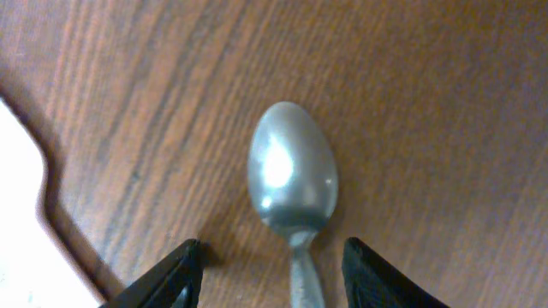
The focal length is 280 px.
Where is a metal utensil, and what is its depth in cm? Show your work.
Position in the image: (292, 169)
Opposite edges: (253, 204), (335, 204)
Span in the image = 335 − 253 = 82 px
Real span ≈ 2.9 cm
Distance = focal length × real span ÷ span in the image = 280 × 2.9 ÷ 82 = 9.9 cm
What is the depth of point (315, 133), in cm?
9.7
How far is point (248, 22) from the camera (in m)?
0.093
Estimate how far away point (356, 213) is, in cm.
11.0
